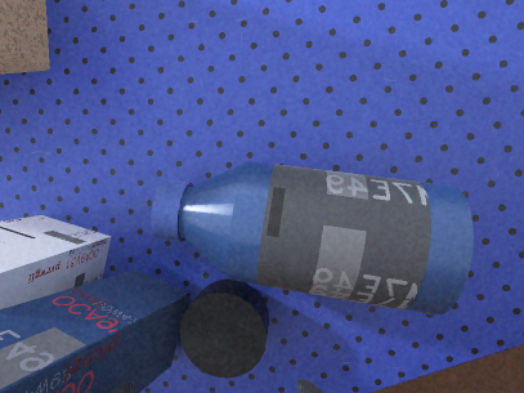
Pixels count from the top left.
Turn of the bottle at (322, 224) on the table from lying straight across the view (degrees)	8
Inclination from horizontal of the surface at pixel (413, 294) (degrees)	33
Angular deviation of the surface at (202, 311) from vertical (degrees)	90
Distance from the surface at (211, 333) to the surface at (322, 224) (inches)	3.5
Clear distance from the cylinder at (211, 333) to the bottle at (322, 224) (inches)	0.4
